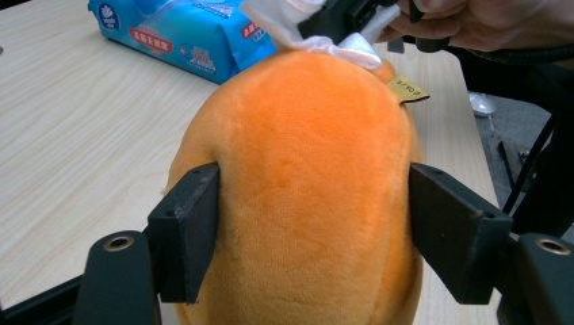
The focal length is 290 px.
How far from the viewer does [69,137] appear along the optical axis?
233 mm

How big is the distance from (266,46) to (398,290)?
0.916 feet

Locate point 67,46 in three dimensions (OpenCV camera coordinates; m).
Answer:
(-0.251, -0.133, 0.333)

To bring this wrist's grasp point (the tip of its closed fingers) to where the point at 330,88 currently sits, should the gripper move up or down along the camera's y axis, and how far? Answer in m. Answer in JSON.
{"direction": "up", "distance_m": 0.030}

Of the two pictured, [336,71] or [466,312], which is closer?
[336,71]

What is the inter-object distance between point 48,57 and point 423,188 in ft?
1.298

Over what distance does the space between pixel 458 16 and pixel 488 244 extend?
0.600ft

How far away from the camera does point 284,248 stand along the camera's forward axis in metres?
0.076

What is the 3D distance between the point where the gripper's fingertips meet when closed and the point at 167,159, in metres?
0.150

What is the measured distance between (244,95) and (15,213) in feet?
0.619

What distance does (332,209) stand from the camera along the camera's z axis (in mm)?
77

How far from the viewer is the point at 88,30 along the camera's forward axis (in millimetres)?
365

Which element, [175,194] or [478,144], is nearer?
[175,194]

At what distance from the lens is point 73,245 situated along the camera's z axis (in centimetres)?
17.1

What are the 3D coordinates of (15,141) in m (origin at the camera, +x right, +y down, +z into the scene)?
(-0.210, -0.016, 0.226)

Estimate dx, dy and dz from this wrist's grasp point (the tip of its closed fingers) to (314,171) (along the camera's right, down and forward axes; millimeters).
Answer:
(-2, -5, -33)

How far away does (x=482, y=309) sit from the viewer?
0.163m

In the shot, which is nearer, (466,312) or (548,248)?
(548,248)

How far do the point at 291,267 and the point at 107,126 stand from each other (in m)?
0.235

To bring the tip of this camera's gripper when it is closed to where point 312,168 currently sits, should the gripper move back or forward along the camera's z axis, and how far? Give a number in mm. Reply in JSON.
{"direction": "back", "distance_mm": 33}

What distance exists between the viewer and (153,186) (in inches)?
8.11

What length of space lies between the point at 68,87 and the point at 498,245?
0.346 m

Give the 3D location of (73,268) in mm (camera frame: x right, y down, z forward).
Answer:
(-119, 59, 162)

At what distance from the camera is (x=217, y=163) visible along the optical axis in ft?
0.298

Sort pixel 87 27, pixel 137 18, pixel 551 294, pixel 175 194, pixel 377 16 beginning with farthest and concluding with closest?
1. pixel 87 27
2. pixel 137 18
3. pixel 377 16
4. pixel 175 194
5. pixel 551 294

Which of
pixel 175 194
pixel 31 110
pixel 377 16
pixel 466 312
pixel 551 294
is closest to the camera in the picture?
pixel 551 294

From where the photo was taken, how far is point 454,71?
0.362 m
